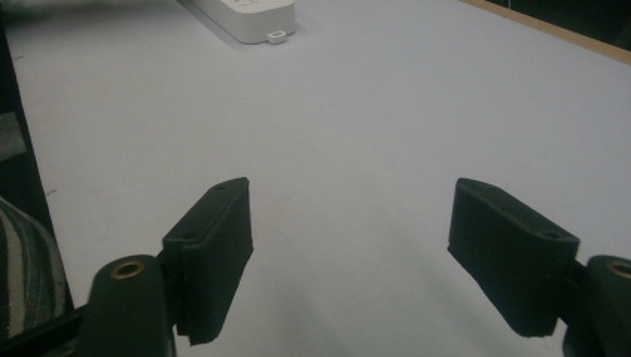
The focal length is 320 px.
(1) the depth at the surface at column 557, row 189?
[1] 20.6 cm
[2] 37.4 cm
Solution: [1]
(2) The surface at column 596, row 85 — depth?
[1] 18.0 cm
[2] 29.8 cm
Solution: [2]
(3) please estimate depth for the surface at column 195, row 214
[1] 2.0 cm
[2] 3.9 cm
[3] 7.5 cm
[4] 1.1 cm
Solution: [3]
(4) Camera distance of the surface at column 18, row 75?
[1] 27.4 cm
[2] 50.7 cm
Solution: [1]
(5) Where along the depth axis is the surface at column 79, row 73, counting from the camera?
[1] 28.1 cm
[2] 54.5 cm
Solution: [1]
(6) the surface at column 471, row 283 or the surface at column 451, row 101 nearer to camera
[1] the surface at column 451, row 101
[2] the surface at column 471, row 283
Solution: [2]
